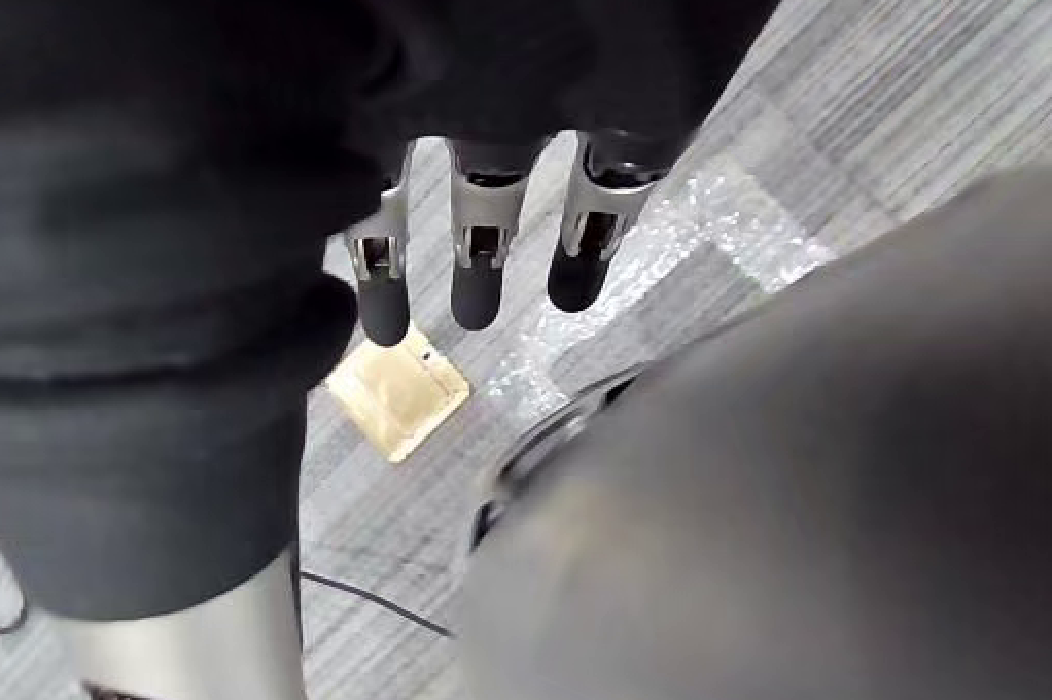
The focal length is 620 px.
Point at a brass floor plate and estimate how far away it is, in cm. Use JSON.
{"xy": [402, 392], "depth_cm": 62.2}
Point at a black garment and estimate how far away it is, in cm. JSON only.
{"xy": [103, 103], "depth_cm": 3.7}
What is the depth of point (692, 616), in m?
0.091
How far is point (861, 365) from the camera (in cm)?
9.2
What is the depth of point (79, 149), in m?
0.038
